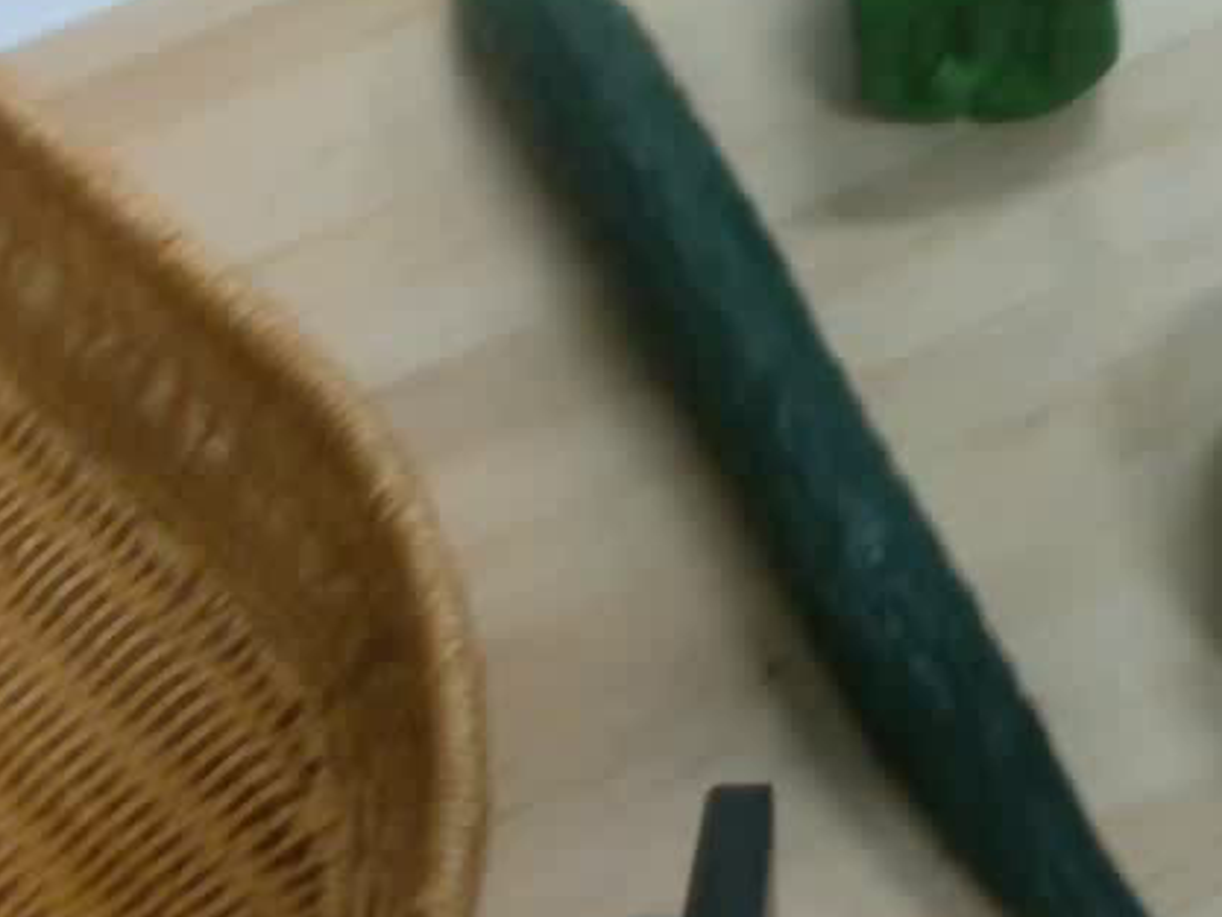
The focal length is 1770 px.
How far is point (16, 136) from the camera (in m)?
0.403
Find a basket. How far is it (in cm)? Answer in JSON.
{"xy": [206, 684], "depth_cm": 39.9}
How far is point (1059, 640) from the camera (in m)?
0.392
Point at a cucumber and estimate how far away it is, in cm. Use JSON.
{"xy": [572, 68], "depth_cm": 41.4}
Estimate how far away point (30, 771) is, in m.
0.395
